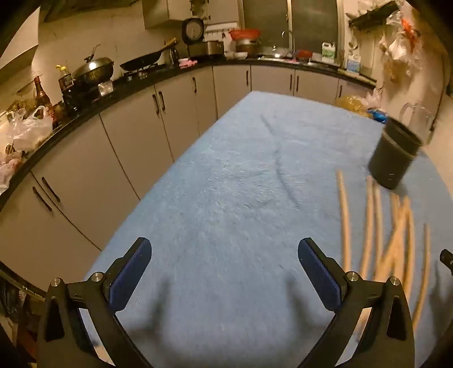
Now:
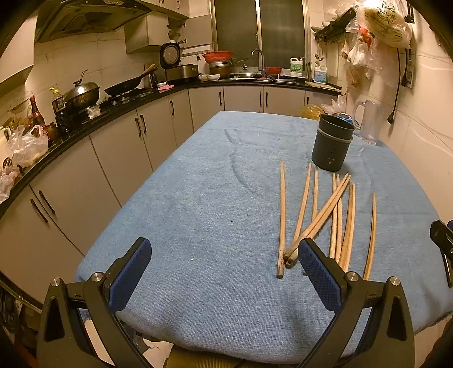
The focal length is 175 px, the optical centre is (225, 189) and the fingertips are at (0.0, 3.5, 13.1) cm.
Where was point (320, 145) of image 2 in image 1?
[385, 156]
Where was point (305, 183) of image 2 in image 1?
[368, 207]
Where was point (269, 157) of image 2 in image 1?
[321, 161]
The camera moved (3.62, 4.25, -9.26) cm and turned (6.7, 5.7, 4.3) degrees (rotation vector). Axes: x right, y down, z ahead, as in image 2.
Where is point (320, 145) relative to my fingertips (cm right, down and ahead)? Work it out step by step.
Same point in image 1: (385, 156)
Lens distortion: too large to triangulate
Depth by eye ≈ 28.9 cm
Right of the camera ≈ 18.2 cm
Down from the camera ≈ -8.4 cm
Offset = (right, down, depth) − fingertips = (18.2, -8.4, 28.9) − (0.0, 3.5, 13.1) = (18.2, -11.9, 15.8) cm
Between the fingers? no
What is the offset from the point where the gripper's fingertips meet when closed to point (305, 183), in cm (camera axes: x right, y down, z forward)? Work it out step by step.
Same point in image 1: (368, 207)
Lens distortion: too large to triangulate
Depth by eye ≈ 28.1 cm
Right of the camera ≈ 14.1 cm
Down from the camera ≈ -0.9 cm
Offset = (right, down, depth) − fingertips = (14.1, -0.9, 28.1) − (0.0, 3.5, 13.1) = (14.1, -4.4, 15.0) cm
Between the fingers? no
